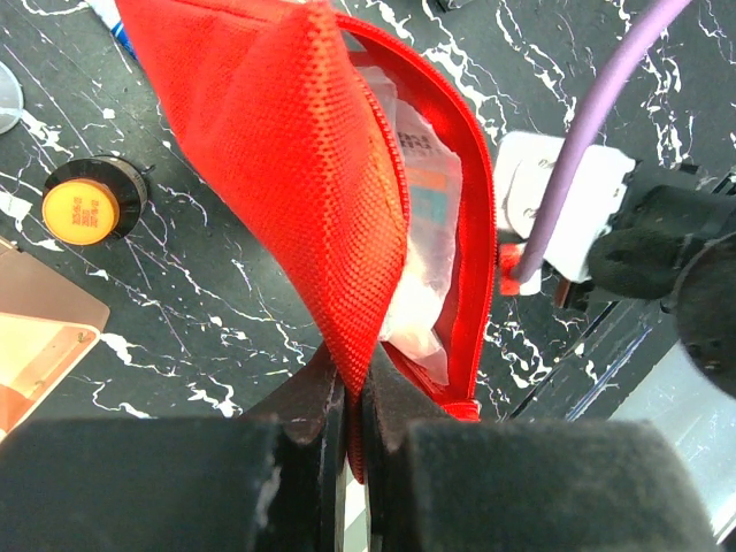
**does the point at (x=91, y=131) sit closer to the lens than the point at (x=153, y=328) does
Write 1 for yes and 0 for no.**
1

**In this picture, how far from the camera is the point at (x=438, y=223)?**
15.9 cm

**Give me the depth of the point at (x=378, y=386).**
9.2 cm

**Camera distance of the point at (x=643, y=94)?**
41.6 cm

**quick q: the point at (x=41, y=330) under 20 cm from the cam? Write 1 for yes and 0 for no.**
0

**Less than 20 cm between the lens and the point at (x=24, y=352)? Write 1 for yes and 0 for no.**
0

